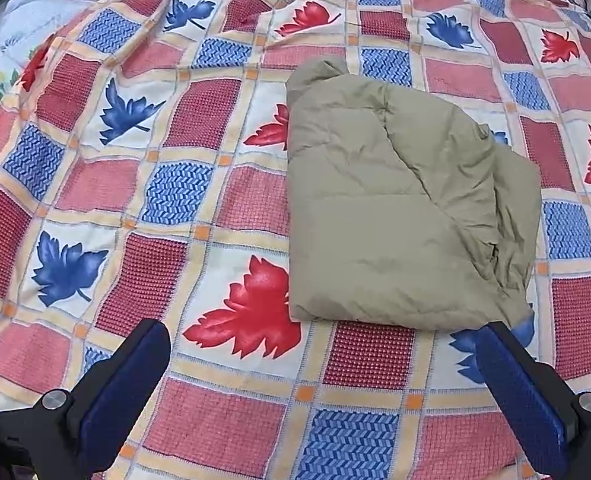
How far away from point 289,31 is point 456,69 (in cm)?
32.9

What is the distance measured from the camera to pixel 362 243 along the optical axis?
0.359m

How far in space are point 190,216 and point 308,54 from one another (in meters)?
0.361

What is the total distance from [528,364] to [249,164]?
0.469m

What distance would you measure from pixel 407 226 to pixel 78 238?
0.446 metres

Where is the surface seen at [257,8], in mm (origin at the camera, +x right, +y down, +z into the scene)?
(-85, -464, 633)

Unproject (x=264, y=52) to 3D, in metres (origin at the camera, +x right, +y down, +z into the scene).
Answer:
(-0.061, -0.340, 0.607)

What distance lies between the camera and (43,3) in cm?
56.3

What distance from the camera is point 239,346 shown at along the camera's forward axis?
41.1 cm

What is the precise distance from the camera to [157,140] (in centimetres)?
53.3

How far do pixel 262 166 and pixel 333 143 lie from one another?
0.471 feet

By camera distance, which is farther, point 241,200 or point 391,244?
point 241,200

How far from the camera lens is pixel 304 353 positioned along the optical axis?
1.335ft

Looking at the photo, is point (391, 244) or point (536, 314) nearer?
point (391, 244)

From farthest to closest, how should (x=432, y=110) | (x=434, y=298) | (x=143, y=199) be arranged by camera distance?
(x=143, y=199)
(x=432, y=110)
(x=434, y=298)

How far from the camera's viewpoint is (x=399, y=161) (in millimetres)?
388

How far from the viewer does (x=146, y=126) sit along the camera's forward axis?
54.1cm

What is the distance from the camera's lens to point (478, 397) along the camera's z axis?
36.6 centimetres

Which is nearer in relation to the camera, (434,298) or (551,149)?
(434,298)

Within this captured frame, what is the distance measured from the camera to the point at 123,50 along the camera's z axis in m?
0.556

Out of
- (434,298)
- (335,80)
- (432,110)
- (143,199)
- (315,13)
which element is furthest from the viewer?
(315,13)

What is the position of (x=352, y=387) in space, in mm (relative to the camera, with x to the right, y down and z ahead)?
(62, 165, 385)

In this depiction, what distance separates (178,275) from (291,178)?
18.8 centimetres
